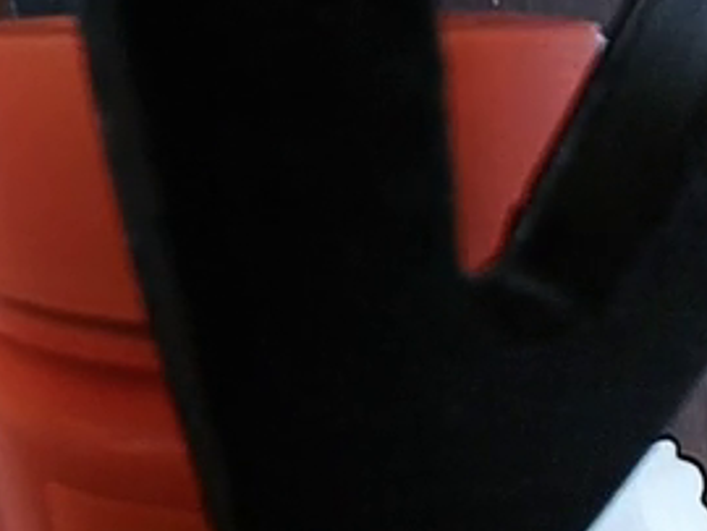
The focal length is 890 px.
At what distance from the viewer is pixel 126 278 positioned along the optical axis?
0.163 feet

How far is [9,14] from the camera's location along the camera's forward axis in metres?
0.29

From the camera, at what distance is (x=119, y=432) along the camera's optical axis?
0.05m

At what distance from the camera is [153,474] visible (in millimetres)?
52

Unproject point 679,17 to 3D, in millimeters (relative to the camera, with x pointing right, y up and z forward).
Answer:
(15, 11, 36)

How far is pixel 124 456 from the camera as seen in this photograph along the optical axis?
52mm

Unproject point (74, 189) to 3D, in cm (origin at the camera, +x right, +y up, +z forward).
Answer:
(-1.6, 0.4, 4.9)

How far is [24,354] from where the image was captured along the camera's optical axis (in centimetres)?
5.4

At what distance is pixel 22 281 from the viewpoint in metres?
0.05

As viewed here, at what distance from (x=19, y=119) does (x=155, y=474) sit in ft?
0.07

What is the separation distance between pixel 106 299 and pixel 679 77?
33 mm

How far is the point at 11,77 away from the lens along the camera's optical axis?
0.05 m

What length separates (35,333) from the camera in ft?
0.17

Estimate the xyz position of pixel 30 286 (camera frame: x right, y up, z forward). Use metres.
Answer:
(-0.019, -0.001, 0.051)
